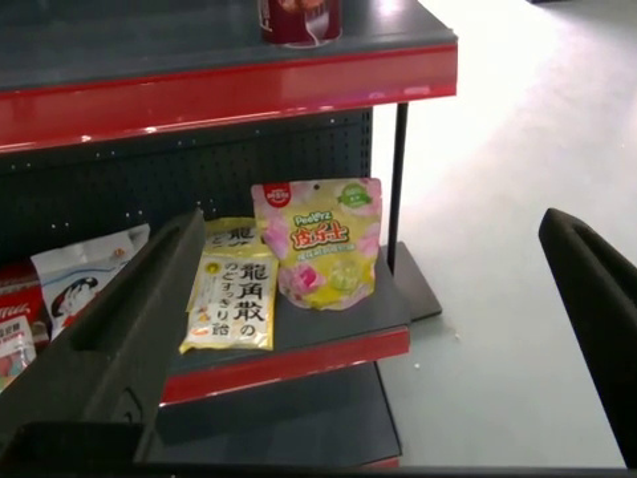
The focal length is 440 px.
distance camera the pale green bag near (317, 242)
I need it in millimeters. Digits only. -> 620
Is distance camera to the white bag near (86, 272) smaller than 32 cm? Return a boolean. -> False
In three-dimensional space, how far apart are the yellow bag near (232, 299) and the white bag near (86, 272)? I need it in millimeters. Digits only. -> 232
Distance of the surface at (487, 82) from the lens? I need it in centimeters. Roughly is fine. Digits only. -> 219
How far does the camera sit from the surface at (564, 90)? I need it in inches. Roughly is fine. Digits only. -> 84
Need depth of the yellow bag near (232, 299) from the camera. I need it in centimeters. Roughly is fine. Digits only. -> 68
